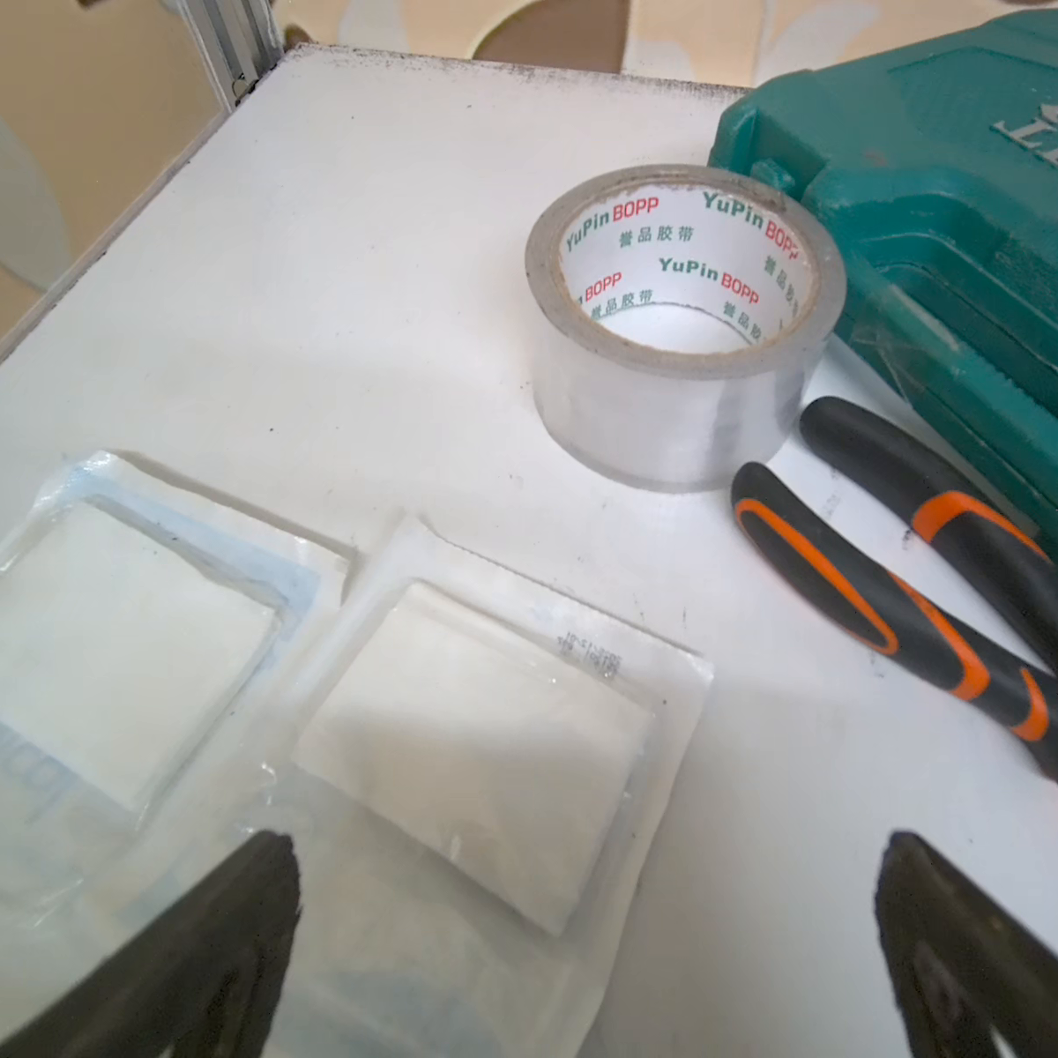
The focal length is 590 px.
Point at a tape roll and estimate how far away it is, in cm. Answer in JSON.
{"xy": [681, 270], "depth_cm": 22.0}
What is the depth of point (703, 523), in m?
0.18
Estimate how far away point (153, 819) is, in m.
0.14
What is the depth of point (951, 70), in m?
0.22
